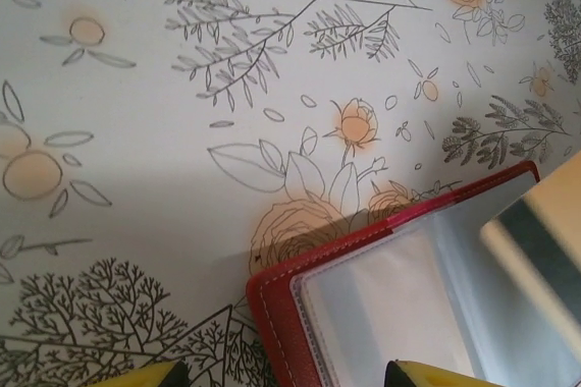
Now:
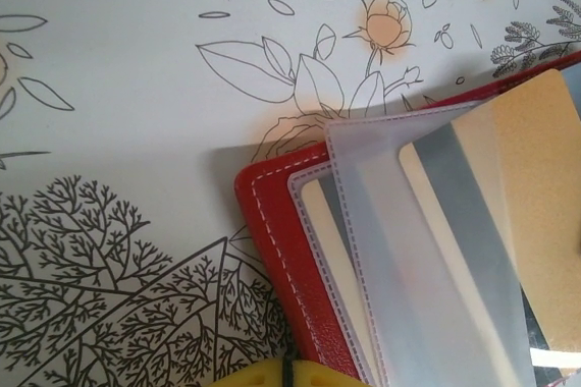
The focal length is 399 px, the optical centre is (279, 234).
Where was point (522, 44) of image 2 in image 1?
[466, 134]
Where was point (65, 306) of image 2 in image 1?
[101, 367]
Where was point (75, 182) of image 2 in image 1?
[112, 263]
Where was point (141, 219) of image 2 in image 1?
[163, 292]
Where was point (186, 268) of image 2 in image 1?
[198, 331]
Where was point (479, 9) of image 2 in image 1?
[431, 108]
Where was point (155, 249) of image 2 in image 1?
[174, 316]
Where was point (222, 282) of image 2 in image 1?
[228, 343]
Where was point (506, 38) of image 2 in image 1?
[453, 130]
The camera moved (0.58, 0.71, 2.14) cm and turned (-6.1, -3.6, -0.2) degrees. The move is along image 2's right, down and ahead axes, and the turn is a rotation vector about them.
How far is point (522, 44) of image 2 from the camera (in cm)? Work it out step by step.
Match in image 1: (466, 134)
Lens distortion: small
Without the rotation = (466, 134) rotated by (6.1, 3.6, 0.2) degrees = (505, 84)
Disparity in y = 84 − 44 = 40 px
Pixels from centre = 84 − 234 = -150 px
Depth = (focal length × move down − pixels from centre × move ahead) / disparity = (399 × 0.71 − (-150) × 2.14) / 40 = (283.29 − (-321)) / 40 = 604.29 / 40 = 15.1 cm
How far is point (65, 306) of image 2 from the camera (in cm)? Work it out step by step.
Match in image 1: (101, 367)
Lens distortion: small
Without the rotation = (101, 367) rotated by (6.1, 3.6, 0.2) degrees = (134, 318)
Disparity in x = 134 − 65 = 69 px
Pixels from centre = 134 − 279 = -145 px
Depth = (focal length × move right − pixels from centre × move ahead) / disparity = (399 × 0.58 − (-145) × 2.14) / 69 = (231.42 − (-310.3)) / 69 = 541.72 / 69 = 7.9 cm
